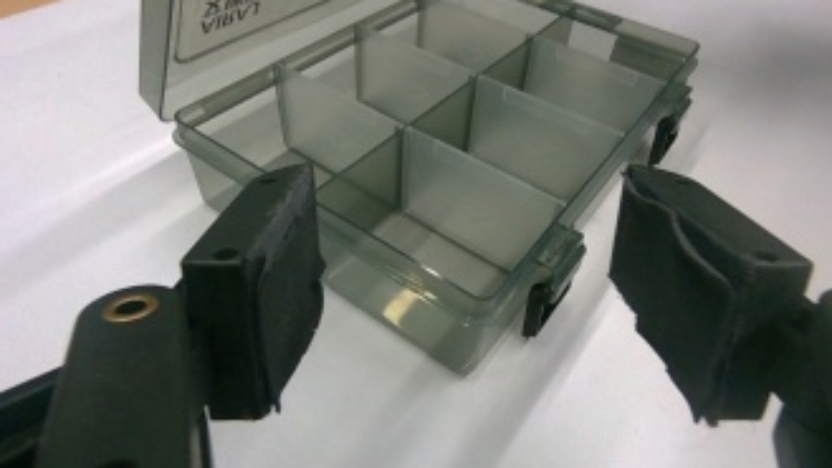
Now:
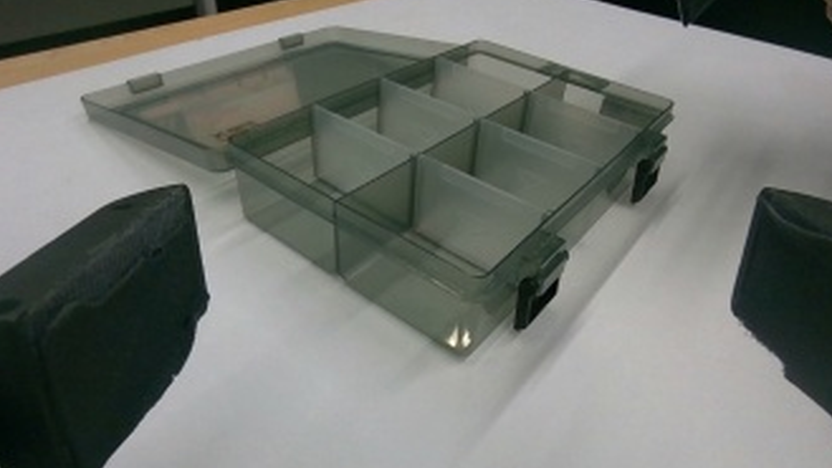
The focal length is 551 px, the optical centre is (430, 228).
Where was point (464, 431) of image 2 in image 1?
[470, 467]
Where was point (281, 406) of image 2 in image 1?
[257, 447]
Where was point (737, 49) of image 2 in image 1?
out of view
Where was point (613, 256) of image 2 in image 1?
hidden
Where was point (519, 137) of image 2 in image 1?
[523, 98]
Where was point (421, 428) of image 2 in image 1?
[420, 467]
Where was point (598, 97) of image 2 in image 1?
[609, 37]
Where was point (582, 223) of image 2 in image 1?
[597, 198]
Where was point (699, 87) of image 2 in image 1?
[717, 15]
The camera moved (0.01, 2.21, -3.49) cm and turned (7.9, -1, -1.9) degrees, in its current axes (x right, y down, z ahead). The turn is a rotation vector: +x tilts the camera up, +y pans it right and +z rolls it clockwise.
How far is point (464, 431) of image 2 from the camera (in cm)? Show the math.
In image 1: (470, 467)
Lens distortion: small
Without the rotation = (470, 467) rotated by (-7.9, 1, 1.9) degrees = (473, 566)
Disparity in y = 566 − 431 = 135 px
Pixels from centre = 566 − 228 = 338 px
Depth = (focal length × move down − pixels from centre × move ahead) ÷ disparity = (551 × 2.21 − 338 × (-3.49)) ÷ 135 = (1217.71 − (-1179.62)) ÷ 135 = 2397.33 ÷ 135 = 17.8 cm
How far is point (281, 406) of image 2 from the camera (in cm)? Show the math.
In image 1: (257, 447)
Lens distortion: small
Without the rotation = (257, 447) rotated by (-7.9, 1, 1.9) degrees = (247, 533)
Disparity in y = 533 − 406 = 127 px
Pixels from centre = 533 − 228 = 305 px
Depth = (focal length × move down − pixels from centre × move ahead) ÷ disparity = (551 × 2.21 − 305 × (-3.49)) ÷ 127 = (1217.71 − (-1064.45)) ÷ 127 = 2282.16 ÷ 127 = 18.0 cm
